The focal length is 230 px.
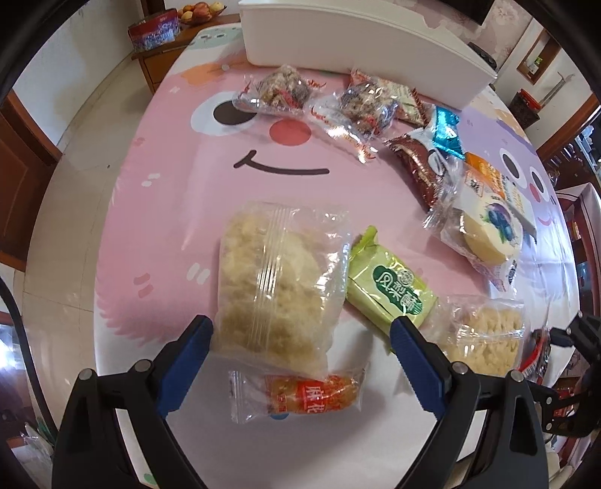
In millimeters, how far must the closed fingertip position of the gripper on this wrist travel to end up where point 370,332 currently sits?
45

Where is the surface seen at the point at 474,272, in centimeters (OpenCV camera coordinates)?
(14.3, 1.4, 14.8)

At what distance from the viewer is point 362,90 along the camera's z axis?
0.150 metres

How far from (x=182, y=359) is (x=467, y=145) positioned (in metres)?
0.318

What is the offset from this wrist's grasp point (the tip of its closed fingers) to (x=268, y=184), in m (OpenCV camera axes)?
(-0.020, -0.083, 0.022)

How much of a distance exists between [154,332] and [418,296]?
16.3 cm

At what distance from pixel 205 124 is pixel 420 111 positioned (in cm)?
21.0

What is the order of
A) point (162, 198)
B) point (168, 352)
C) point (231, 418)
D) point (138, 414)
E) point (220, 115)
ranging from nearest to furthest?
point (138, 414) < point (168, 352) < point (231, 418) < point (162, 198) < point (220, 115)

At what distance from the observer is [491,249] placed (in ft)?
0.397

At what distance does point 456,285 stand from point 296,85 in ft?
0.671

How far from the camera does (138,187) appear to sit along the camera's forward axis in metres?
0.146

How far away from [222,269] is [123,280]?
89 millimetres

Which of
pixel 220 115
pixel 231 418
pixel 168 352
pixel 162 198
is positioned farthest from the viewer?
pixel 220 115

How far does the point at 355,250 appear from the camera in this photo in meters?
0.129

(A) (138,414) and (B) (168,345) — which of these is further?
(B) (168,345)

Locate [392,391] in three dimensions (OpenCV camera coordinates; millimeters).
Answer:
(60, 87, 121)

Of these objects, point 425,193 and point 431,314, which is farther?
point 425,193

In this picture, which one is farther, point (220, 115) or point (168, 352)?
point (220, 115)

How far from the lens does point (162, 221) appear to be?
0.460 ft

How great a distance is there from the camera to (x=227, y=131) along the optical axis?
0.165m

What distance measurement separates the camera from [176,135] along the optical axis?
0.162 m

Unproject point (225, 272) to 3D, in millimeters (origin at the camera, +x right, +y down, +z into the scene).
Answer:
(-34, 8, 104)

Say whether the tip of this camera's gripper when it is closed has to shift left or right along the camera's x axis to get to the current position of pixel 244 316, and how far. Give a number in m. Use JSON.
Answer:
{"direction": "left", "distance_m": 0.024}

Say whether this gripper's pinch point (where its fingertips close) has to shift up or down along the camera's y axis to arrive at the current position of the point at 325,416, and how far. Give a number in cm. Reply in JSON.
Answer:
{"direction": "down", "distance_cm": 6.2}

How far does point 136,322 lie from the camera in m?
0.120

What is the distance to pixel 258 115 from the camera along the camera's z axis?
17.2 cm

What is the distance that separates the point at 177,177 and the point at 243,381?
14.5 centimetres
